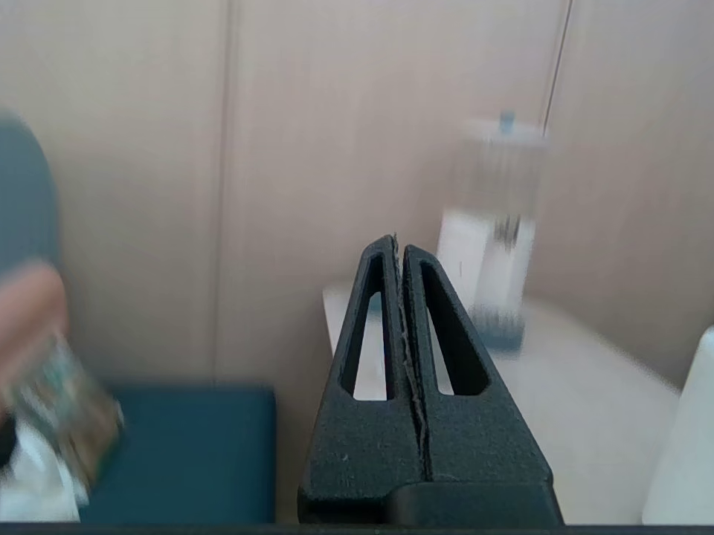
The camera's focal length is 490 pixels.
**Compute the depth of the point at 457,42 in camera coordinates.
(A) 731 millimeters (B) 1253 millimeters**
(B)

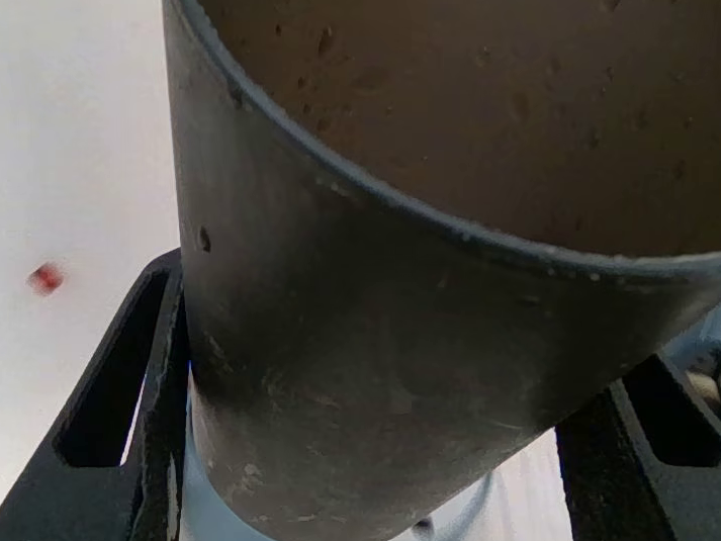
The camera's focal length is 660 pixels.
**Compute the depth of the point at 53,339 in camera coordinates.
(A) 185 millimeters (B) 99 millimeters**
(A)

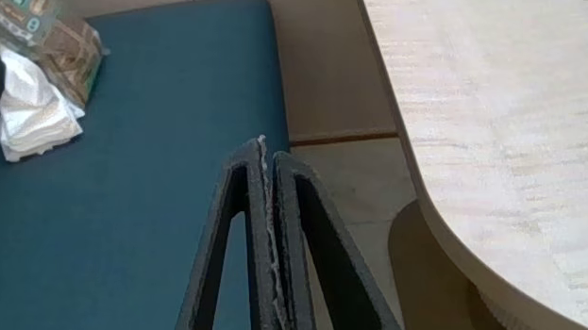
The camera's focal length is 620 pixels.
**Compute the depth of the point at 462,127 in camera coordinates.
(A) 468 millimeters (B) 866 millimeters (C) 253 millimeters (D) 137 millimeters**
(A)

